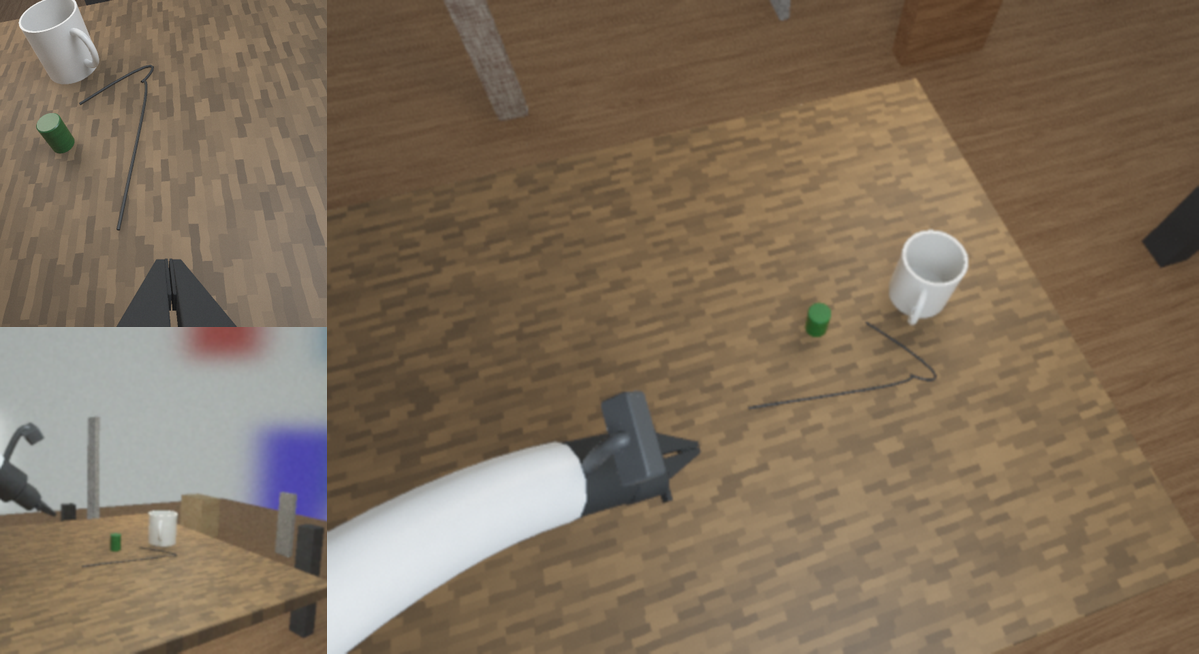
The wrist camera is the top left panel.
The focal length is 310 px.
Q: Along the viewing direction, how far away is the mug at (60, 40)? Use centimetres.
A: 42.4
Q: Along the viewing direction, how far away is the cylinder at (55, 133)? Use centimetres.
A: 37.5
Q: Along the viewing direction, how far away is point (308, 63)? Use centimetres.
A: 42.6
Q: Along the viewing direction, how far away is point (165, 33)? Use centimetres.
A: 51.5
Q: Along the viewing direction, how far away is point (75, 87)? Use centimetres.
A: 47.9
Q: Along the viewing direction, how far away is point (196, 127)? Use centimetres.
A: 39.5
